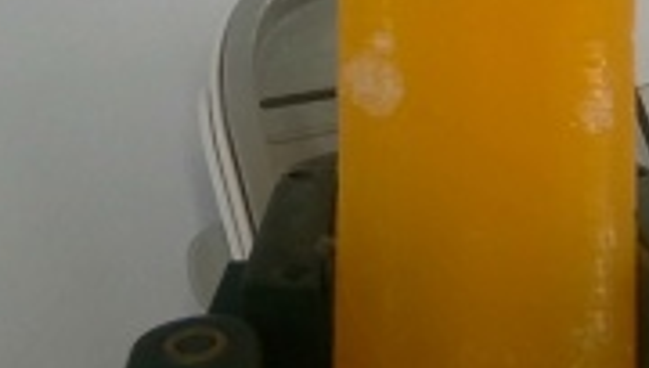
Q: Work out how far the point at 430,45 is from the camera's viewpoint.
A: 74 mm
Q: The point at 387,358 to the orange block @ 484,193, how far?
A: 18 mm
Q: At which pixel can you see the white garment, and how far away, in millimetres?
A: No white garment in view, so I can't say.
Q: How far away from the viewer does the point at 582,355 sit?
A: 72 mm
